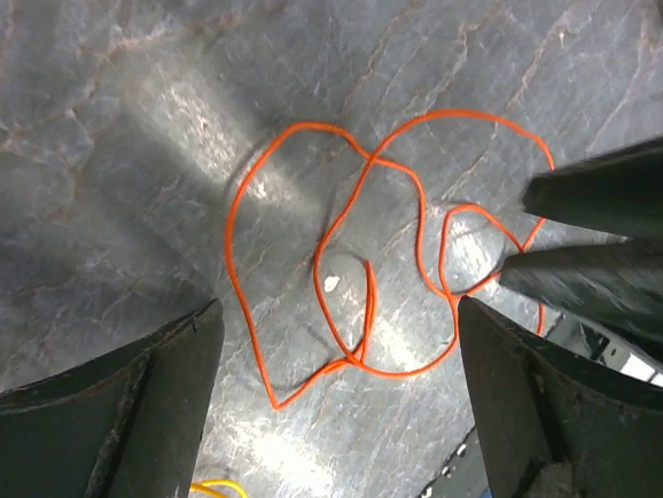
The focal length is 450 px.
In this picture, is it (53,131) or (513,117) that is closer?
(53,131)

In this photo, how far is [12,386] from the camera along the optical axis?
12.8 cm

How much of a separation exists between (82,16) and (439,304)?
17.3cm

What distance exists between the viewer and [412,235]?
0.19m

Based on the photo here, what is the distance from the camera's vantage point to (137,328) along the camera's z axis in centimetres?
14.1

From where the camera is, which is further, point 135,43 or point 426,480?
point 426,480

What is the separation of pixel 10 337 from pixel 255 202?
7.8 cm

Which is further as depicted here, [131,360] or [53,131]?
[53,131]

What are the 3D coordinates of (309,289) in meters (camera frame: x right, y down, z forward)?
(-0.008, 0.015, 0.171)

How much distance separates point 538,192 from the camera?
130 millimetres

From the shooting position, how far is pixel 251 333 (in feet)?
0.53

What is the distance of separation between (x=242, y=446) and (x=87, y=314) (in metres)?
0.08

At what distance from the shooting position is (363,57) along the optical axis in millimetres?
154

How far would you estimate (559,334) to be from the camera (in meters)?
0.28

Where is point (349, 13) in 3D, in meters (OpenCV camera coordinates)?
(0.006, -0.077, 0.147)

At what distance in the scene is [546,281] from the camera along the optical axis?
110 millimetres

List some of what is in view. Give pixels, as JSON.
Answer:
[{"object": "orange cable", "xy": [350, 262]}]

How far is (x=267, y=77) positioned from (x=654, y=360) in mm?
134
